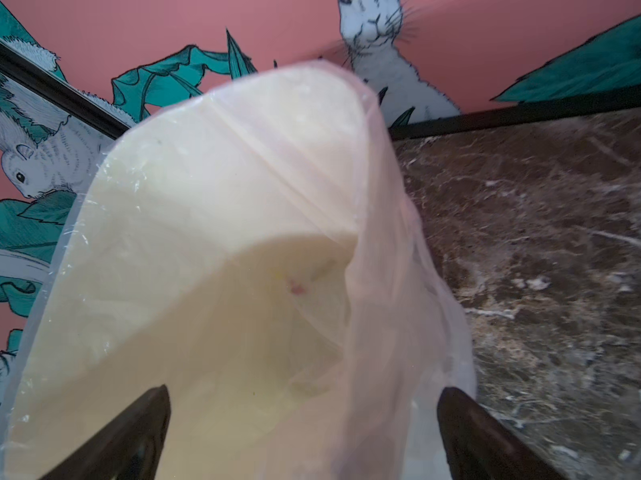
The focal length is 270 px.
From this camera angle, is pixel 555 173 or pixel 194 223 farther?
pixel 555 173

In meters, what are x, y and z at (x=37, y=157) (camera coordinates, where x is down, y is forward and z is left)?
(-0.138, 0.449, 0.505)

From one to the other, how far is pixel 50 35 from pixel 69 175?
22.1 cm

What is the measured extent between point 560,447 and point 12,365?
0.76 m

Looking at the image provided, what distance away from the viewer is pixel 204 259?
251mm

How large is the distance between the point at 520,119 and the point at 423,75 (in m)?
0.12

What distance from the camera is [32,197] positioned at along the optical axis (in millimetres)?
443

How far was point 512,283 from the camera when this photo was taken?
0.28 metres

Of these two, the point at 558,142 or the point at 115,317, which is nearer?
the point at 115,317

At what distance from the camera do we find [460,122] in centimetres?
37.2

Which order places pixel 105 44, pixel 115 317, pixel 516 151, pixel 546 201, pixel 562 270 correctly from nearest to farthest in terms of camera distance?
pixel 115 317, pixel 562 270, pixel 546 201, pixel 516 151, pixel 105 44

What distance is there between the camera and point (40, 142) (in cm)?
45.3

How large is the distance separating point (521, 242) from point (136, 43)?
0.53 meters

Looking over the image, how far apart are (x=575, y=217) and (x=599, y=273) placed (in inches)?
2.08

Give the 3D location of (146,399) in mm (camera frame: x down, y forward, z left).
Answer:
(47, 79, 54)

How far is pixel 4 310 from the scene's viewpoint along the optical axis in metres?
0.41

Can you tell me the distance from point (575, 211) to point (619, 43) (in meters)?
0.15

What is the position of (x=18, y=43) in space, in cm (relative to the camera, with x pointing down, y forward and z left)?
(-28.1, 38.9, 46.1)

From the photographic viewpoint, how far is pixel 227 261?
268mm

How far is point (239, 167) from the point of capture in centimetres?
20.9

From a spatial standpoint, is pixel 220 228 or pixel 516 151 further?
pixel 516 151

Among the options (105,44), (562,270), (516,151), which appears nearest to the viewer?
(562,270)

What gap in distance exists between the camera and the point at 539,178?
302 mm
